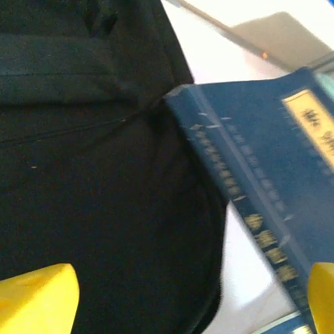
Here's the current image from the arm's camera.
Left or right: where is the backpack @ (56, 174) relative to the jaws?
left
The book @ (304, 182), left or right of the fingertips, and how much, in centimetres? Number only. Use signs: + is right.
5.3
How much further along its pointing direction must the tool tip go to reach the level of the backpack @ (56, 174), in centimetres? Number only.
11.0
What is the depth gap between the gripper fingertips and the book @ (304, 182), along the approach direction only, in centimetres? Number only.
5.9
